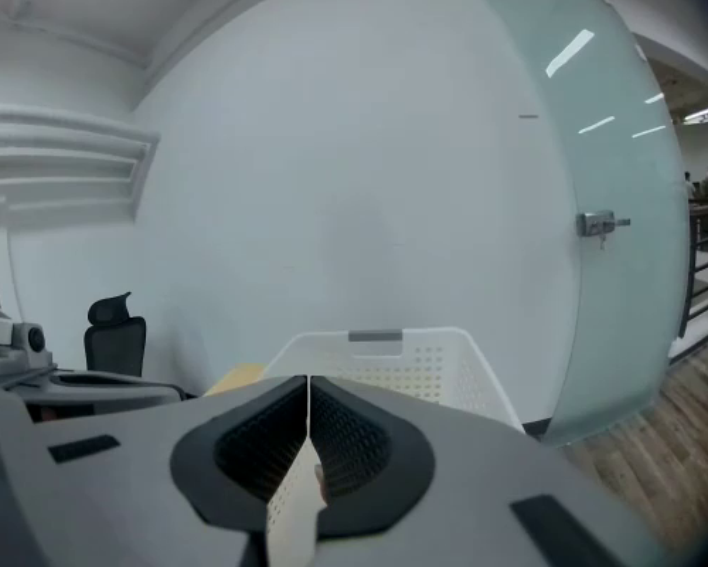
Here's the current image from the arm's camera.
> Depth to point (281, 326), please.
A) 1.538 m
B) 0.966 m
B
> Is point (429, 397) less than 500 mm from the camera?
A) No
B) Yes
B
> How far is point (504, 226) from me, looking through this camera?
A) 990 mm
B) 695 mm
B
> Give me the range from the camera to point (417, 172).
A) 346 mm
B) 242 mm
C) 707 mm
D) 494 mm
C
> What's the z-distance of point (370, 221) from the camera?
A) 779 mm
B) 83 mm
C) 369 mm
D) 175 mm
A
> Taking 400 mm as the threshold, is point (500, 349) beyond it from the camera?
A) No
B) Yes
B
